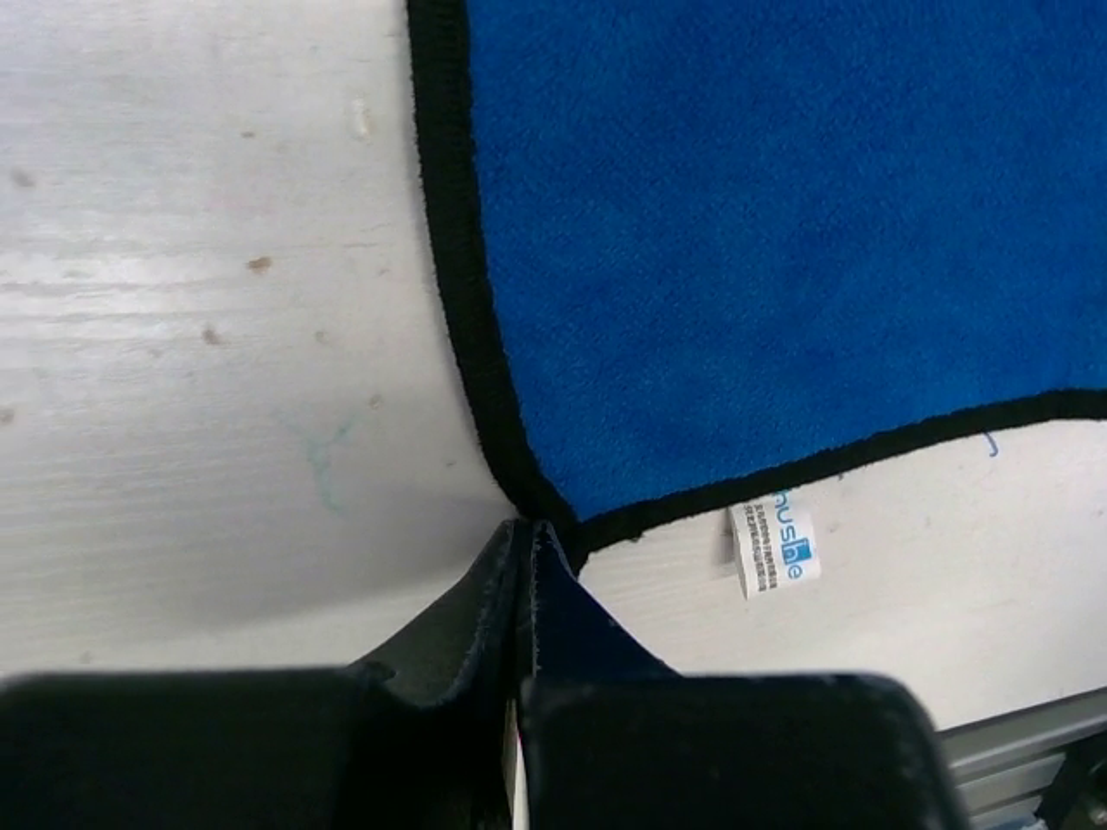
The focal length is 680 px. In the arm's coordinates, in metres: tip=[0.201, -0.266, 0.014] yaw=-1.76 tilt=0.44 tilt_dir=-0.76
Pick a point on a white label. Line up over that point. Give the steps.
White label: at (774, 542)
Where the gripper would land: (524, 523)
Error right in the image ≈ 0.067 m
Error up in the image ≈ -0.019 m
Image right, in the arm's axes = (cos(yaw), sin(yaw)) = (cos(-1.76), sin(-1.76)) = (-0.188, -0.982)
Image up, in the arm's axes = (-sin(yaw), cos(yaw)) = (0.982, -0.188)
Move = error right × image right + error up × image up = 0.067 × (-0.188, -0.982) + (-0.019) × (0.982, -0.188) = (-0.031, -0.062) m
Goal = tip + move = (0.201, -0.266) + (-0.031, -0.062) = (0.170, -0.328) m
Length of the move = √((-0.031)² + (-0.062)²) = 0.069 m
Lined up to begin with (within 0.02 m)? 0.069 ≥ 0.02, so no
